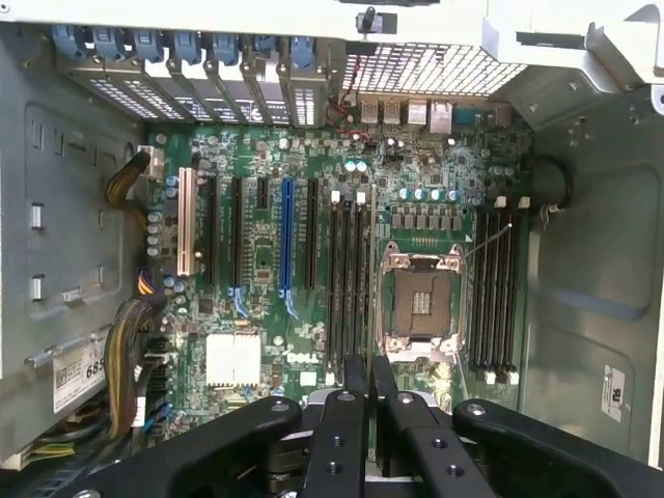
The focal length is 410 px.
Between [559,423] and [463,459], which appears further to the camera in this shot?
[559,423]

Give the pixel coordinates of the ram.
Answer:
(371, 270)

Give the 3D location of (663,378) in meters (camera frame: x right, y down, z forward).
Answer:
(0.182, 0.068, 0.221)

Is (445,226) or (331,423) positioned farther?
(445,226)

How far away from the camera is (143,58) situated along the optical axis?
226mm

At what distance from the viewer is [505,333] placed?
1.178 feet

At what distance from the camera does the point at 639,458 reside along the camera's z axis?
0.236 metres

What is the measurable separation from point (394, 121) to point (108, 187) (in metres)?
0.218

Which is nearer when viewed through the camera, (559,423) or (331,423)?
(331,423)

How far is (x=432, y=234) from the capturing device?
35.1 centimetres

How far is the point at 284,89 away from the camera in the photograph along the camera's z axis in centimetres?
25.2

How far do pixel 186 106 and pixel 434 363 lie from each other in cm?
29.0

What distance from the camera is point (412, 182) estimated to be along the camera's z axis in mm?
347

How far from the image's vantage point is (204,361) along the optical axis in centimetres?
34.8

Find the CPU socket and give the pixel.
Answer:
(420, 300)

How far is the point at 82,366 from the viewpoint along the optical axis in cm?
26.8

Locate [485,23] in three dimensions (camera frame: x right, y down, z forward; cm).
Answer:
(7.5, -11.2, 19.6)

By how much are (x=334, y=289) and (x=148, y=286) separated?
0.483ft

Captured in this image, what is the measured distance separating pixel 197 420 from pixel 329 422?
29.8 centimetres
